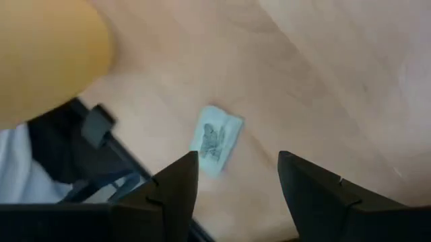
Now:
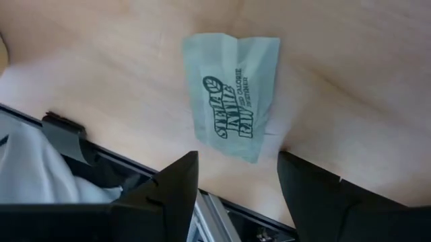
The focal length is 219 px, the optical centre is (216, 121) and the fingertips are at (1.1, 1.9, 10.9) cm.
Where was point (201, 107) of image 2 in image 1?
[198, 137]
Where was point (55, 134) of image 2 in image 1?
[94, 119]
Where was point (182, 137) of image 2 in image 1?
[178, 145]
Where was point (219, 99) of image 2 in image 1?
[208, 137]
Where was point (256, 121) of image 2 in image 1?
[222, 153]
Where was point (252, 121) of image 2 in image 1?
[220, 153]
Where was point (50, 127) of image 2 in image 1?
[95, 114]
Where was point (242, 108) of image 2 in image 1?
[218, 145]
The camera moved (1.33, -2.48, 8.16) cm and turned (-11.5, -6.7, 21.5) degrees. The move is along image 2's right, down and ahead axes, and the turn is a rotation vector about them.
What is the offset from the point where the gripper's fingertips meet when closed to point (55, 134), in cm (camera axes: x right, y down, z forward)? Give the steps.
Same point in image 1: (94, 119)
Lens distortion: small
Without the rotation = (94, 119) rotated by (11.5, 6.7, -21.5) degrees = (124, 115)
Parallax in x = 124 - 55 = 69 px
Pixels from centre = 124 - 216 = -92 px
Depth = (focal length * move right - pixels from centre * move ahead) / parallax = (219 * 1.33 - (-92) * 8.16) / 69 = (291.27 - (-750.72)) / 69 = 1041.99 / 69 = 15.1 cm
Right of the camera = (x - centre x) * depth / focal length = (55 - 216) * 15.1 / 219 = -11.1 cm
Down from the camera = (y - centre y) * depth / focal length = (134 - 121) * 15.1 / 219 = 0.9 cm
From the fingertips = (right, down, depth) - fingertips = (-11.1, 0.9, 15.1) - (1.1, 1.9, 10.9) = (-12.2, -1.0, 4.2) cm
Between the fingers? no
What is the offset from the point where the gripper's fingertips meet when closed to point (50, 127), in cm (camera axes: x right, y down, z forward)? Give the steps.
Same point in image 1: (95, 114)
Lens distortion: small
Without the rotation = (95, 114) rotated by (11.5, 6.7, -21.5) degrees = (123, 110)
Parallax in x = 123 - 50 = 73 px
Pixels from centre = 123 - 216 = -93 px
Depth = (focal length * move right - pixels from centre * move ahead) / parallax = (219 * 1.33 - (-93) * 8.16) / 73 = (291.27 - (-758.88)) / 73 = 1050.15 / 73 = 14.4 cm
Right of the camera = (x - centre x) * depth / focal length = (50 - 216) * 14.4 / 219 = -10.9 cm
Down from the camera = (y - centre y) * depth / focal length = (127 - 121) * 14.4 / 219 = 0.4 cm
From the fingertips = (right, down, depth) - fingertips = (-10.9, 0.4, 14.4) - (1.1, 1.9, 10.9) = (-12.0, -1.5, 3.5) cm
Between the fingers? no
